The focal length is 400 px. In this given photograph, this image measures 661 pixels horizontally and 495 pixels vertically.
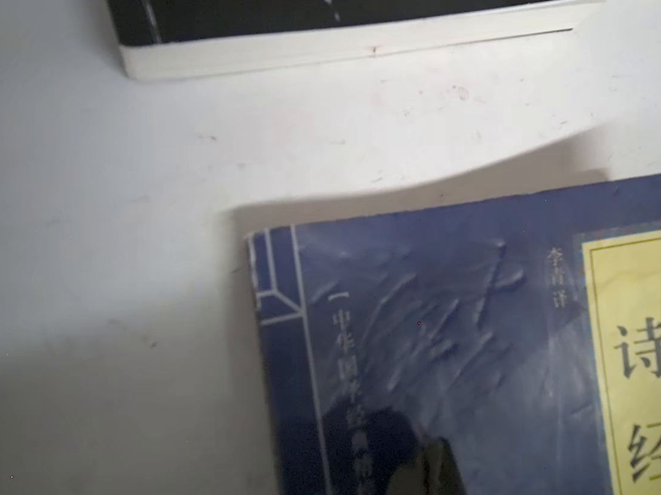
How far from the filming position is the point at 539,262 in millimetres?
93

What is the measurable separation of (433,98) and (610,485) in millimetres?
109

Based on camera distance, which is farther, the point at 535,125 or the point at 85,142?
the point at 535,125

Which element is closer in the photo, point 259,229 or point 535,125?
point 259,229

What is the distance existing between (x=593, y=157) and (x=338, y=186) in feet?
0.316

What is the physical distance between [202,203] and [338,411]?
0.174 feet

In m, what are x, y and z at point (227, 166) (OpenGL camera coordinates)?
(-0.023, 0.018, -0.102)

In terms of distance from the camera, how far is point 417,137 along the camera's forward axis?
4.46 inches

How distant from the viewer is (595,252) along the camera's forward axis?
0.093m

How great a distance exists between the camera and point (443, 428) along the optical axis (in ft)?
0.296

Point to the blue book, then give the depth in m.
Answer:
[504,375], 0.091 m

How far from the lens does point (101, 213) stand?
97 mm

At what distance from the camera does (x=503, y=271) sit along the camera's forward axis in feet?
0.303

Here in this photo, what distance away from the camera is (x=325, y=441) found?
0.293 ft

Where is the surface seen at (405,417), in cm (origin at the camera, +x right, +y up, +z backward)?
(1.7, -3.6, -9.0)

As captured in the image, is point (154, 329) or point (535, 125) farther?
point (535, 125)

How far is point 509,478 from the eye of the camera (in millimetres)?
90

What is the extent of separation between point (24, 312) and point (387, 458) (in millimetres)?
76
